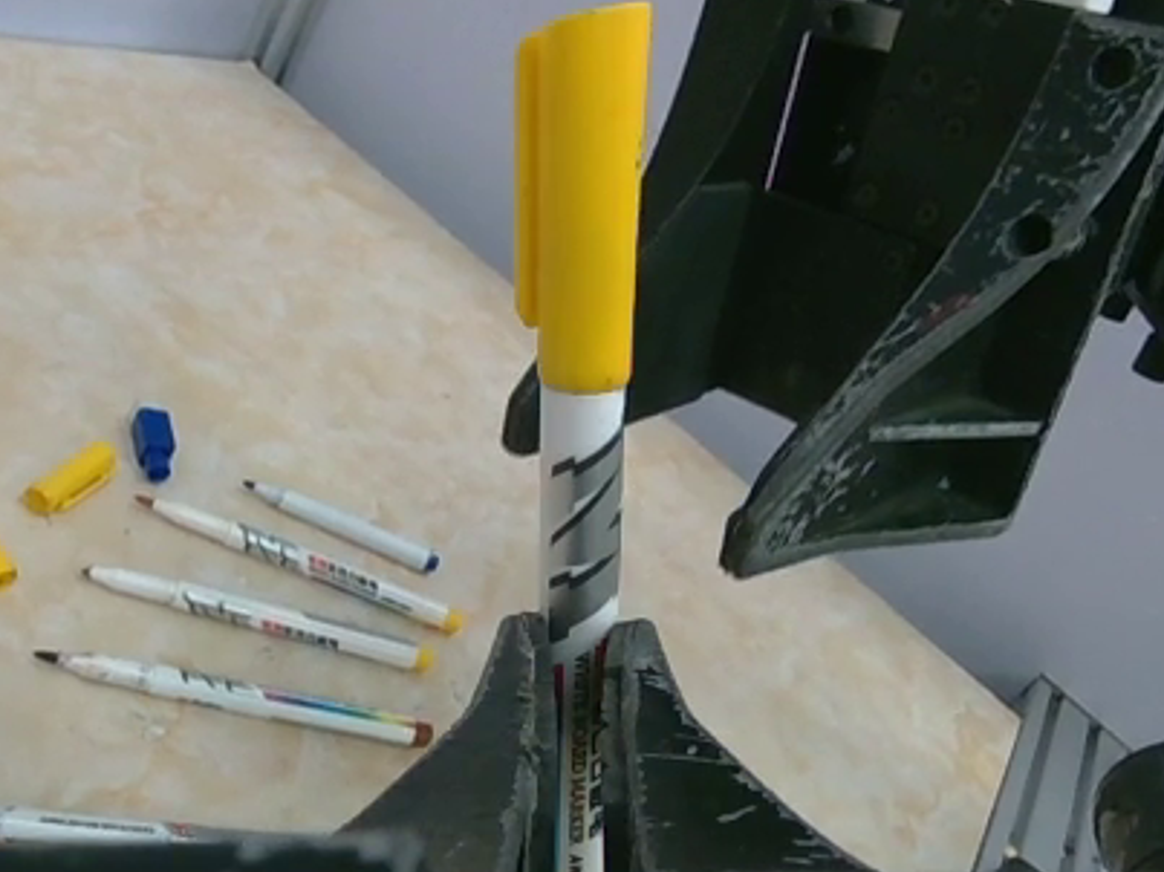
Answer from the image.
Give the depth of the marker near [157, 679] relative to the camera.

Depth: 36.5 centimeters.

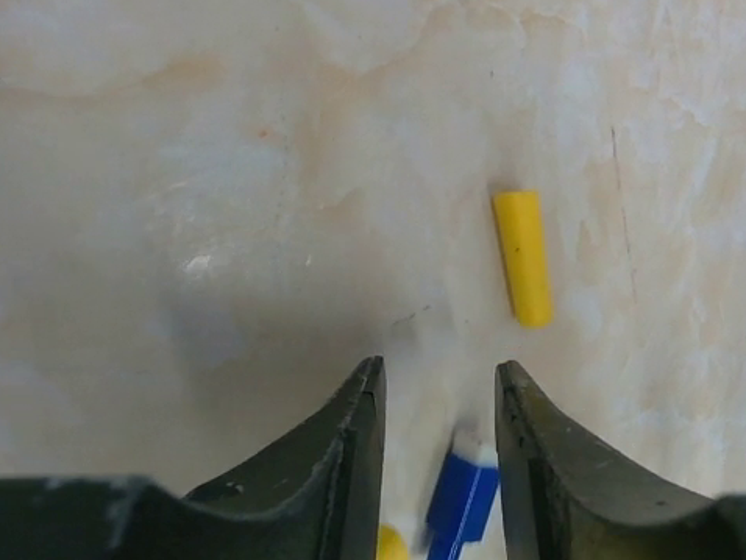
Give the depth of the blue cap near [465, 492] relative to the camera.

Depth: 17.1 centimeters.

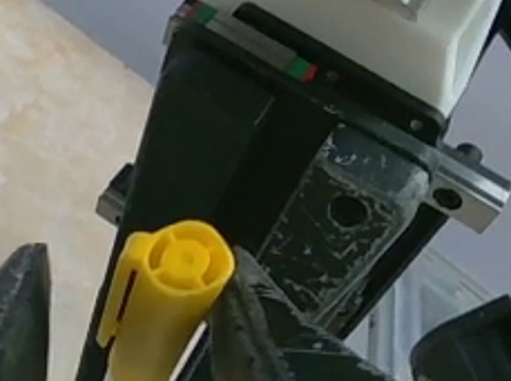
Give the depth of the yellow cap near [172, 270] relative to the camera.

Depth: 11.7 centimeters.

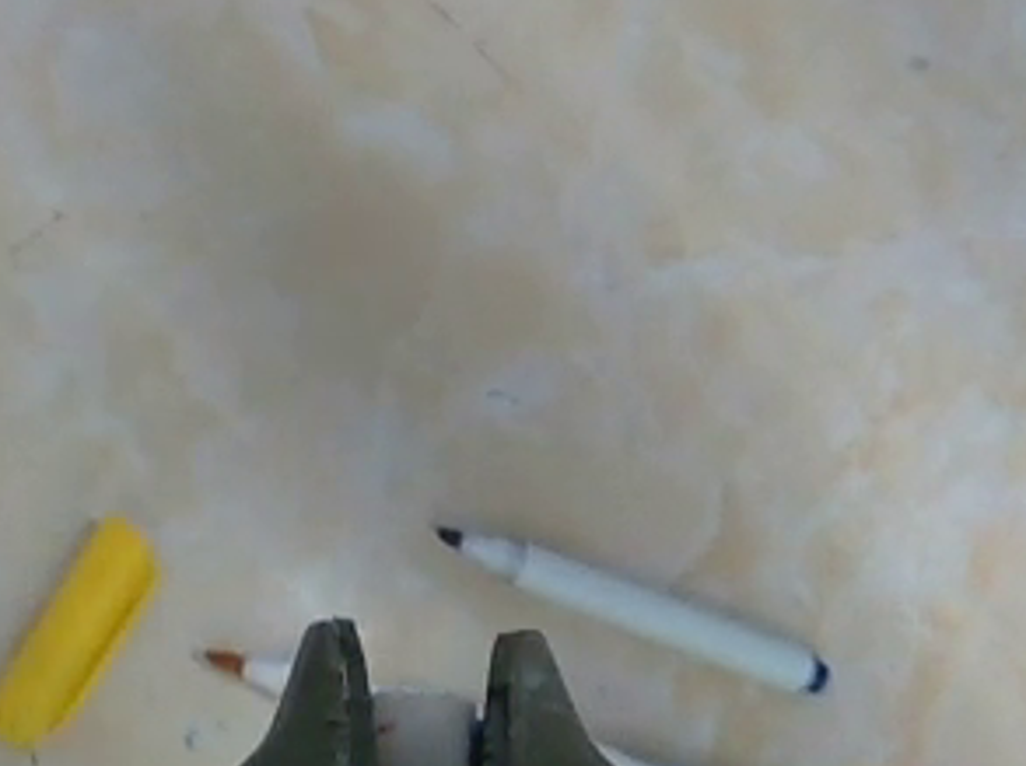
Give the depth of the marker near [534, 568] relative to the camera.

Depth: 26.5 centimeters.

